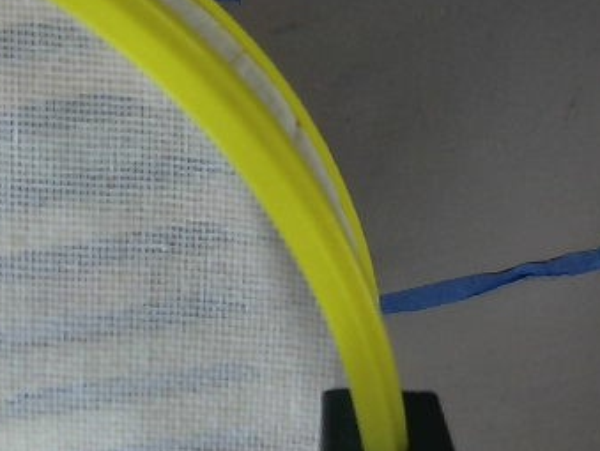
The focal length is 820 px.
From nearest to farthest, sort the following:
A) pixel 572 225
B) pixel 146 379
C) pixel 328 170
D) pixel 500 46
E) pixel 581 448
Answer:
pixel 328 170
pixel 146 379
pixel 500 46
pixel 572 225
pixel 581 448

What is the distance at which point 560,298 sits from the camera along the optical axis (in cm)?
34.2

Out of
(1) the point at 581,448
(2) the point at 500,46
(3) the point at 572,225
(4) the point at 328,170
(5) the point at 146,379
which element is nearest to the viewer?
(4) the point at 328,170

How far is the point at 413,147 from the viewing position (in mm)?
323

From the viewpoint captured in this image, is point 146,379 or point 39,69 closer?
point 39,69

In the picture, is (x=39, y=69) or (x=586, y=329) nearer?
(x=39, y=69)

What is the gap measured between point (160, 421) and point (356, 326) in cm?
6.2

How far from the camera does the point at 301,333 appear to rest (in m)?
0.155

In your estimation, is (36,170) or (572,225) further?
(572,225)

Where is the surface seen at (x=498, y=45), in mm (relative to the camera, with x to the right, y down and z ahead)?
(78, -70, 313)

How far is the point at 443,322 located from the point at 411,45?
0.116 meters

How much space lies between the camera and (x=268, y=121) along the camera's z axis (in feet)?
0.380

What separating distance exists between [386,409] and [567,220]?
9.06 inches

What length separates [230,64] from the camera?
0.116 m

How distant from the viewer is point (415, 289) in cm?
33.9

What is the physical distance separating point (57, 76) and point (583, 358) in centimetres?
27.5

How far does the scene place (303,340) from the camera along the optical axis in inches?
6.11

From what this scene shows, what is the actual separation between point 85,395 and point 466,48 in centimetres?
20.7

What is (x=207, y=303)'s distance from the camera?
0.517 ft

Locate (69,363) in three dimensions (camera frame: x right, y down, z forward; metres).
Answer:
(-0.045, 0.027, 0.167)

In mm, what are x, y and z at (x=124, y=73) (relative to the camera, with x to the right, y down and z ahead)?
(-31, -27, 143)

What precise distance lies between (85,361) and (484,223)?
0.205 metres

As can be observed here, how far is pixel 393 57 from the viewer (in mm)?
313
